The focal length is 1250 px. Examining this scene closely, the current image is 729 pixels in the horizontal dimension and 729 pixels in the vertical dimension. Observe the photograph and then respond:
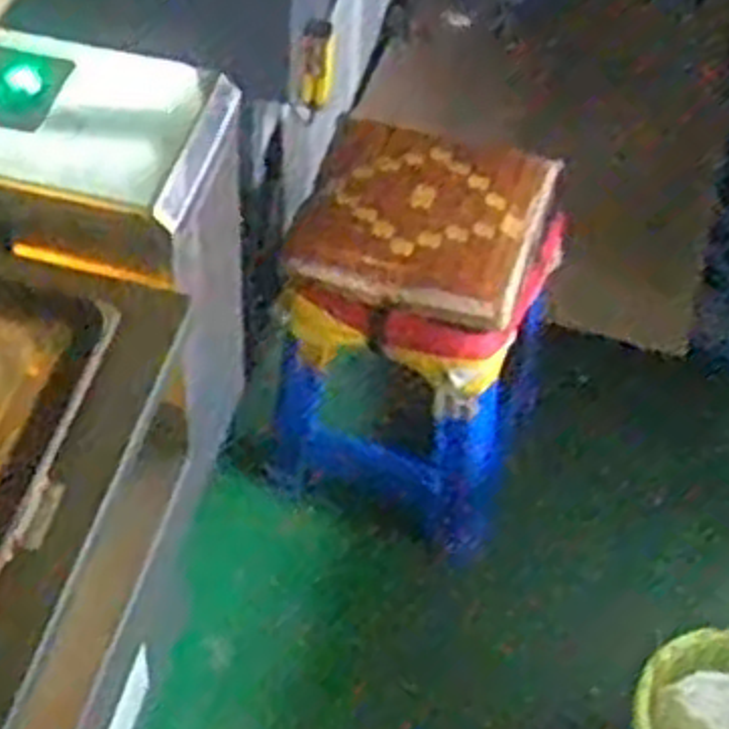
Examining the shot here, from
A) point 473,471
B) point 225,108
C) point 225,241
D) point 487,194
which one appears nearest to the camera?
point 225,108

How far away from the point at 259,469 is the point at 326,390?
0.190 m

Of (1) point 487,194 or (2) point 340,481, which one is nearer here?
(1) point 487,194

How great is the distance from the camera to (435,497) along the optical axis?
192.8cm

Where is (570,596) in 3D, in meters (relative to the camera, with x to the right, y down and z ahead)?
(0.313, 0.355, 1.920)

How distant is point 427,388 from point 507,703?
0.515 meters

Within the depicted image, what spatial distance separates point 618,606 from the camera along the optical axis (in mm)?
1978

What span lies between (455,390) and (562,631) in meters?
0.450

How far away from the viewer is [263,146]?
1745mm

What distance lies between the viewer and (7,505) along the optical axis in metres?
0.795

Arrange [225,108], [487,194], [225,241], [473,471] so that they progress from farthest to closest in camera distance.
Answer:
1. [473,471]
2. [487,194]
3. [225,241]
4. [225,108]

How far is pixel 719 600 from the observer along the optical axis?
1.976 meters

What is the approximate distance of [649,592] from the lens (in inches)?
77.21

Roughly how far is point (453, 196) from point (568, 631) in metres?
0.712

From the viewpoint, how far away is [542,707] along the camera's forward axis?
72.15 inches

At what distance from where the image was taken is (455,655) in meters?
1.989

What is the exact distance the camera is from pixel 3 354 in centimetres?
88.7

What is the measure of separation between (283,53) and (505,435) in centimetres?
64.2

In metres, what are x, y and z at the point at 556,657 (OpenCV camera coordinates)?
(0.288, 0.441, 1.891)

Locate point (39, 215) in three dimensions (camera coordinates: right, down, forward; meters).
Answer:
(-0.246, -0.113, 0.937)

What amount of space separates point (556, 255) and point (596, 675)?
641 millimetres

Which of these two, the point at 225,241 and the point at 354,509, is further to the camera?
the point at 354,509
